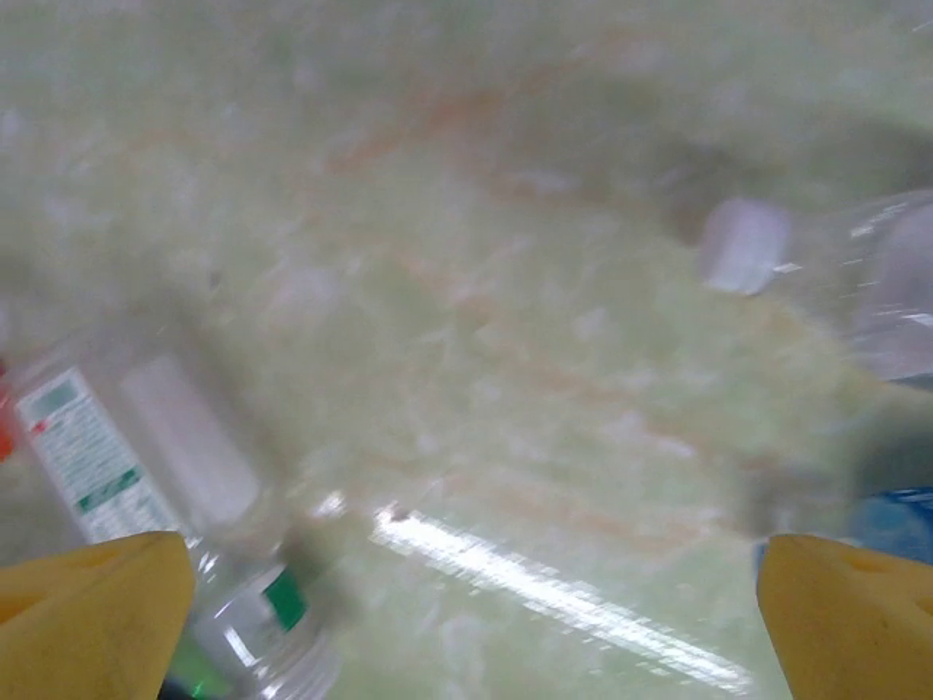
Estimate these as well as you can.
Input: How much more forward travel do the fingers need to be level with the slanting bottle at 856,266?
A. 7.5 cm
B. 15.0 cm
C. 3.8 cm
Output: B. 15.0 cm
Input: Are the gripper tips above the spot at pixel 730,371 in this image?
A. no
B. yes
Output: A. no
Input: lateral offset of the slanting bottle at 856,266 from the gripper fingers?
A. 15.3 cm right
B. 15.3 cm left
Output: A. 15.3 cm right
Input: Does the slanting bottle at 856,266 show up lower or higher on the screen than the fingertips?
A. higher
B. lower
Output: A. higher
